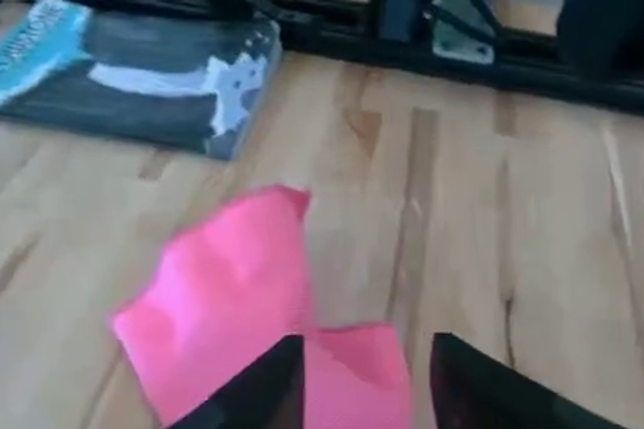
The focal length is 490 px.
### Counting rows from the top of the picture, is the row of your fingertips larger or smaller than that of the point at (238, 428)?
smaller

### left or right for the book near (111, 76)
left

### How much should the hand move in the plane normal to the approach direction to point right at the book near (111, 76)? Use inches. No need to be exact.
left 7 in and up 3 in

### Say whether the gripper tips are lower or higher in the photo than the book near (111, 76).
lower

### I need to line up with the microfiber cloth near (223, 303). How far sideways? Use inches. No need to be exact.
left 2 in

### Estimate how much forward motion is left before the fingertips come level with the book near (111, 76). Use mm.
around 310 mm

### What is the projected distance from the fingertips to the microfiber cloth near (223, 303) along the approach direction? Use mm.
around 103 mm

